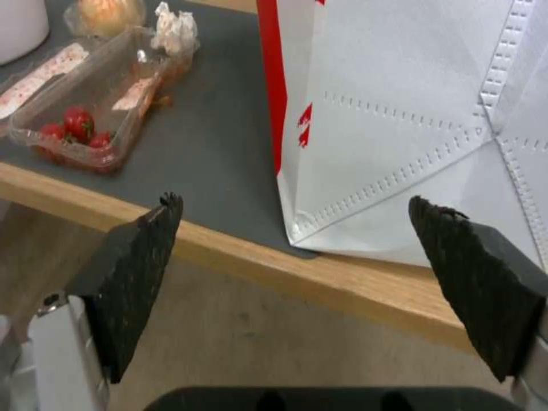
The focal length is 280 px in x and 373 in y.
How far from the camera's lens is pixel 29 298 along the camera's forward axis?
0.989 m

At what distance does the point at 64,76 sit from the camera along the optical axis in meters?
0.292

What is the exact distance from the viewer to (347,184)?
0.191m

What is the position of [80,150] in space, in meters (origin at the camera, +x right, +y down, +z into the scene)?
(-0.164, -0.036, 0.232)

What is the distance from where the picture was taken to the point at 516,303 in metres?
0.074

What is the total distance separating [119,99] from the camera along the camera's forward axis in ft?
1.024

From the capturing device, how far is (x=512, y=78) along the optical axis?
0.138 metres

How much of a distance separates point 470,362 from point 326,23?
114.8cm

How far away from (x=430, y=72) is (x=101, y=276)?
16.2 cm

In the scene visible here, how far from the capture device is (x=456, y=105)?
149 millimetres

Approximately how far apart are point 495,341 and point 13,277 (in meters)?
1.417

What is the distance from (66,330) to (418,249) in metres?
0.205

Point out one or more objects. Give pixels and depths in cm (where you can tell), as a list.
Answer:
- tray (91, 114)
- bag (399, 143): 16.6 cm

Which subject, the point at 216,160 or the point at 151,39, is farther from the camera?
the point at 151,39

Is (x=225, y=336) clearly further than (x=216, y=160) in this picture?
Yes

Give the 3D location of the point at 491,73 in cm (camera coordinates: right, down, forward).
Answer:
(10.9, -5.1, 13.9)

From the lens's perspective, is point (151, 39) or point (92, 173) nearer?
point (92, 173)

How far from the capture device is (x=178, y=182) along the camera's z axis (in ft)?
0.863
